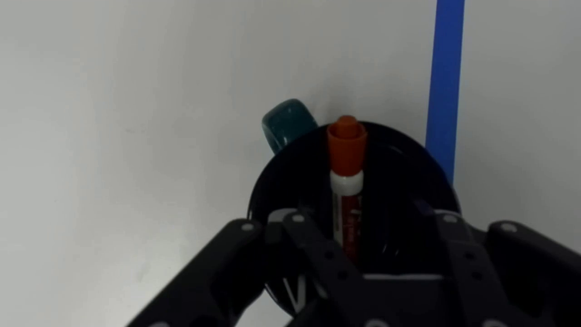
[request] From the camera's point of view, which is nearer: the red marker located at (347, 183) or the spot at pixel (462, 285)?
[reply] The spot at pixel (462, 285).
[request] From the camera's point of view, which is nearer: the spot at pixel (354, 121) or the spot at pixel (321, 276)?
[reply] The spot at pixel (321, 276).
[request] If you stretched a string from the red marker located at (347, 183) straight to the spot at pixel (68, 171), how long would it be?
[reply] 22.0 cm.
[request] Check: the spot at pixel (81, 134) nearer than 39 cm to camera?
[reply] Yes.
